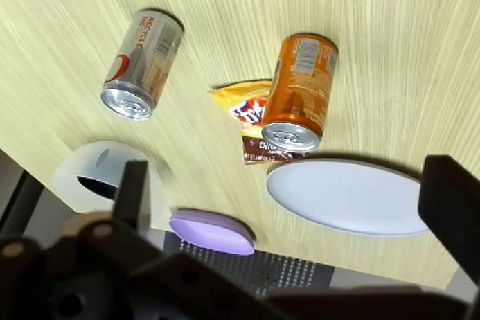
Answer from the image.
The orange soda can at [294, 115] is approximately fifty-one millimetres in width.
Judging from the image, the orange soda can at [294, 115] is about one hundred seven millimetres long.
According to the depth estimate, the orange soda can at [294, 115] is four hundred thirty-five millimetres from the camera.
